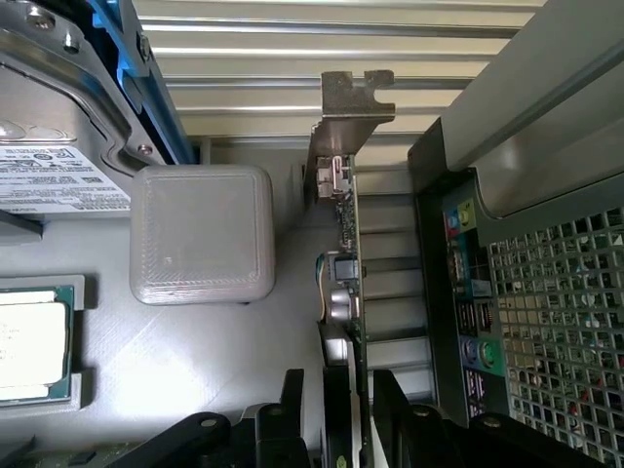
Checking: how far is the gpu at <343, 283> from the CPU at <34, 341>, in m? 0.149 meters.
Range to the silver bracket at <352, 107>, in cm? 9.7 centimeters.
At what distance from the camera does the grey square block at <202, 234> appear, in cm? 7.4 centimeters.
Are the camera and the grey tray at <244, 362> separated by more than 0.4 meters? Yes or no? No.
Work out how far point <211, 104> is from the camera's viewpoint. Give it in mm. 234 millimeters.
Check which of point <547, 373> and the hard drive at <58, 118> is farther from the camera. Point <547, 373>.
